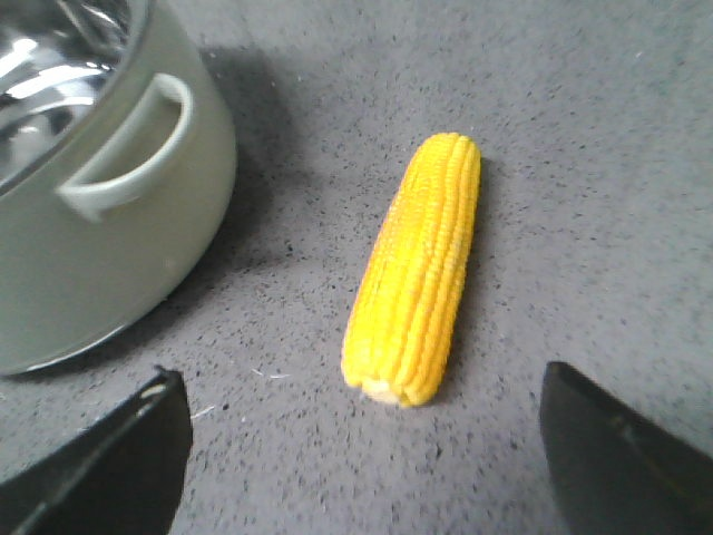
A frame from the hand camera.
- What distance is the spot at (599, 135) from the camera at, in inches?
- roughly 13.5 in
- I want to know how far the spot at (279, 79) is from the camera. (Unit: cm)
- roughly 42.0 cm
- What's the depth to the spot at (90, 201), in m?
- roughly 0.227 m
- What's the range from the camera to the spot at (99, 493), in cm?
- roughly 7.6 cm
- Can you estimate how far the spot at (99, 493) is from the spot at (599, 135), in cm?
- roughly 34.3 cm
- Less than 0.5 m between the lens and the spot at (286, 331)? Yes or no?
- yes
